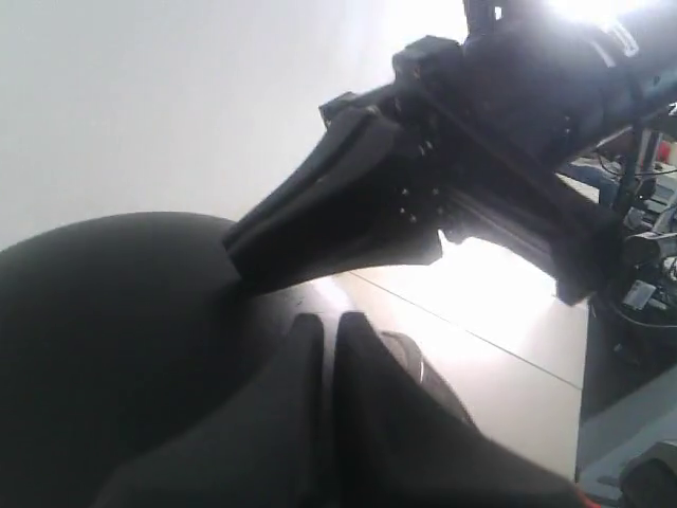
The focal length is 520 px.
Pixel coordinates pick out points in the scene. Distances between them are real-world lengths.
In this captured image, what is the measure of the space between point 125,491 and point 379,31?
1.004 metres

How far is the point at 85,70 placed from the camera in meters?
0.548

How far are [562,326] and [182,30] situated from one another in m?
0.821

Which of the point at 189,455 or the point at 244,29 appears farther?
the point at 244,29

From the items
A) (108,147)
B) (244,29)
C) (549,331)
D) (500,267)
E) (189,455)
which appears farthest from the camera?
(500,267)

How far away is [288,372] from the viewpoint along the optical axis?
0.286 ft

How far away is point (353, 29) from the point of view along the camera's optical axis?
906 millimetres

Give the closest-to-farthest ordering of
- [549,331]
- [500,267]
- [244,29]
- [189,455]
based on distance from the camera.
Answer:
1. [189,455]
2. [244,29]
3. [549,331]
4. [500,267]

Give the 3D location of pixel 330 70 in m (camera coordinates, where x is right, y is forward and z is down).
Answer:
(-0.010, 0.898, -0.275)

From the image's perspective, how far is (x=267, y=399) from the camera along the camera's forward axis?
3.05 inches

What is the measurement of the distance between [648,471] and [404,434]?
54.9 cm

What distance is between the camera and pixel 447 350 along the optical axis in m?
0.845

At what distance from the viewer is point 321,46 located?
852 millimetres

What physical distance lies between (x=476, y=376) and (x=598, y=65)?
0.694 meters

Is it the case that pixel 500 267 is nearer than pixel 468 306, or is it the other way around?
pixel 468 306

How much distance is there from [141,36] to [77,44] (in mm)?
76

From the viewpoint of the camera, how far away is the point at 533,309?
1.016m

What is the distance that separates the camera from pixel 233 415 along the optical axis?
2.84 inches

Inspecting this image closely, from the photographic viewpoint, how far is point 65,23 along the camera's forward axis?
1.663 feet

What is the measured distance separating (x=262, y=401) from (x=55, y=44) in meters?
0.543

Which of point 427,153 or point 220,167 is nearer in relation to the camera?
point 427,153

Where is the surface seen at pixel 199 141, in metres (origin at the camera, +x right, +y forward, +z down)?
(-0.189, 0.718, -0.123)

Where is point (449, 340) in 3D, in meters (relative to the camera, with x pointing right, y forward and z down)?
(0.187, 0.869, 0.183)
